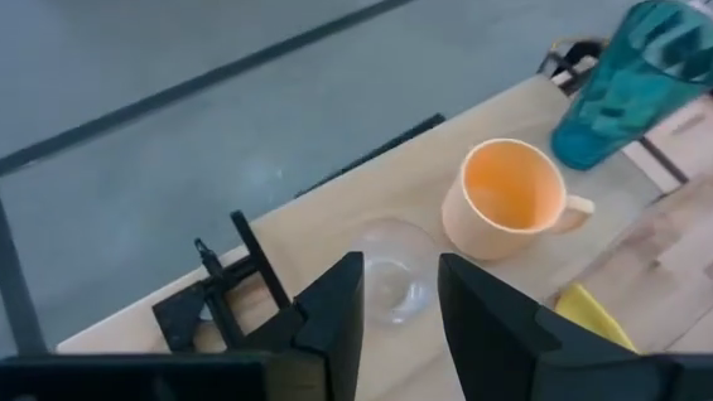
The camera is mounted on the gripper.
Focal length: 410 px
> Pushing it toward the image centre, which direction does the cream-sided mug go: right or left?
Left
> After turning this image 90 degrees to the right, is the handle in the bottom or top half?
Bottom
